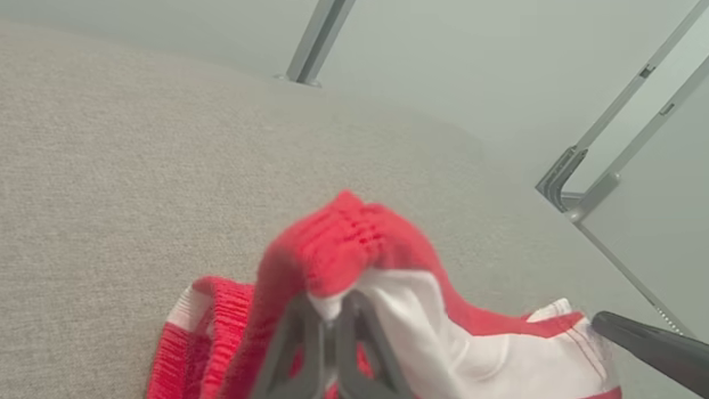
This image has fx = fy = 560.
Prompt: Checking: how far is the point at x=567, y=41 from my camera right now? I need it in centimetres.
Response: 123.9 centimetres.

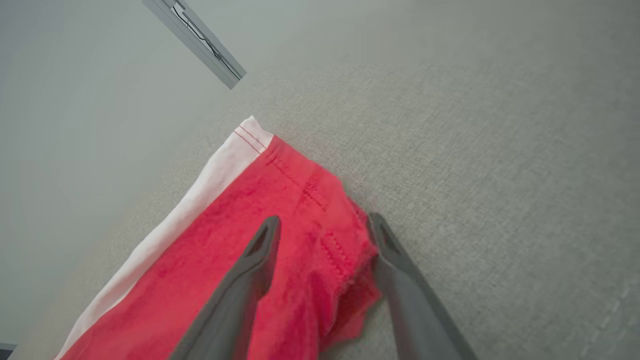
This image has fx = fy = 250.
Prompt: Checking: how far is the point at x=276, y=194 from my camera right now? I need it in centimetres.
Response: 15.1 centimetres.

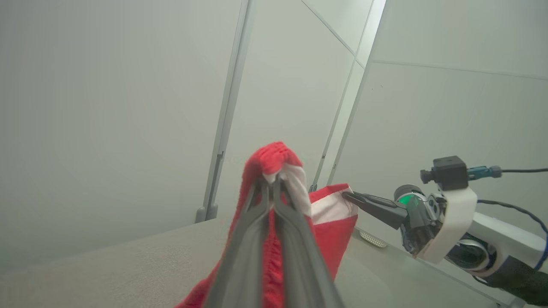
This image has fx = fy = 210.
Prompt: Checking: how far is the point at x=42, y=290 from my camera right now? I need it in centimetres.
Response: 30.0 centimetres.

